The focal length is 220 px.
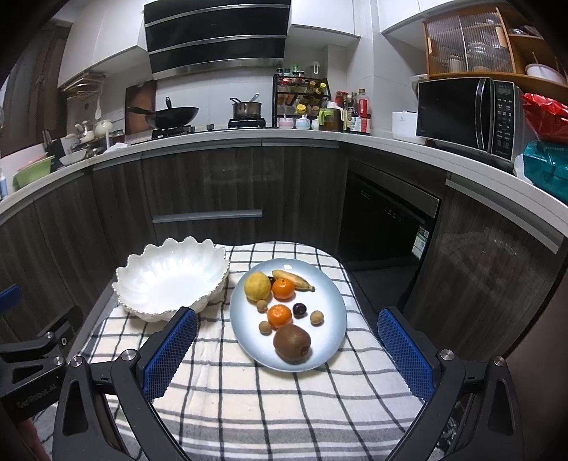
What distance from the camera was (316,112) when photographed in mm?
1135

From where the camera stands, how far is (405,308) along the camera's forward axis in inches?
23.38

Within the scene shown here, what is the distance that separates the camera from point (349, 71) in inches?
40.94

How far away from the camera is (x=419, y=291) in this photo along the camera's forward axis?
1.733 feet

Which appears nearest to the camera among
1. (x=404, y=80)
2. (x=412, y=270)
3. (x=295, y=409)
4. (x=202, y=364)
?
(x=295, y=409)

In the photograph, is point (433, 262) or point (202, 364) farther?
point (433, 262)

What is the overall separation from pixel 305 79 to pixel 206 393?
4.949 feet

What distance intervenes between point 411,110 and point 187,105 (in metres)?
1.432

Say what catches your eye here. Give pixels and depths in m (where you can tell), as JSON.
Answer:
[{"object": "small banana", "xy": [293, 279], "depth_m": 0.486}, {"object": "wok", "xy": [170, 116], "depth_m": 0.909}, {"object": "microwave", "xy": [465, 113]}, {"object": "dark plum", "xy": [299, 308], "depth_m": 0.413}, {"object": "yellow lemon", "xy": [257, 286], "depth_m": 0.432}, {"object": "spice rack", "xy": [302, 101], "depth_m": 1.174}]

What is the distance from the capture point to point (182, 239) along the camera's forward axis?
3.525 feet

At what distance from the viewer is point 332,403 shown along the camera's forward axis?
25.8 cm

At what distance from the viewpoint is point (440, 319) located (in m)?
0.431

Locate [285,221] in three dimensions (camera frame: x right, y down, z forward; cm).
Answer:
(-0.9, -11.4, 110.9)

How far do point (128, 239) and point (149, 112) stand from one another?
0.716 metres

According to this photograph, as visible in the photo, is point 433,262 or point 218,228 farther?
point 218,228

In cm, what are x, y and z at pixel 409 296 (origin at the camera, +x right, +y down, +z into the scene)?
(36.8, 15.9, 57.7)

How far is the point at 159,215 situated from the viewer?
3.247 feet

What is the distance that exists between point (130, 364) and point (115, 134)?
1718mm
